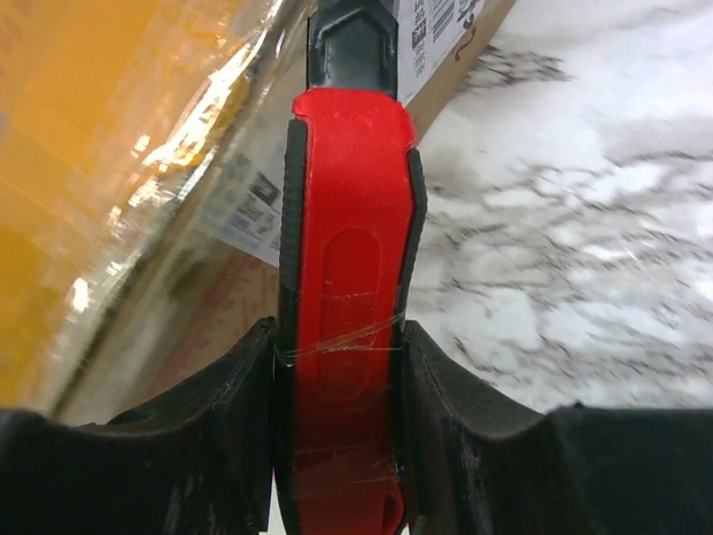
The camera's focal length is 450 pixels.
how about the surface at x=286, y=279, is it farther than 20 centimeters from the camera -> No
Can you tell how far the surface at x=642, y=26 is from the camera? -> 19.8 centimeters
Find the distance between the surface at x=711, y=159 and the camera. -> 19.0 centimeters
How far apart are the surface at x=226, y=397 and the surface at x=548, y=59 in real space, point to point? -> 20.9 centimeters
Camera-to-surface at x=226, y=397 range? -> 8.3 centimeters
The surface at x=548, y=59 or the surface at x=256, y=405: which one is nearer the camera? -> The surface at x=256, y=405
I want to know how far the surface at x=646, y=285 is from the camera. -> 19.6 centimeters
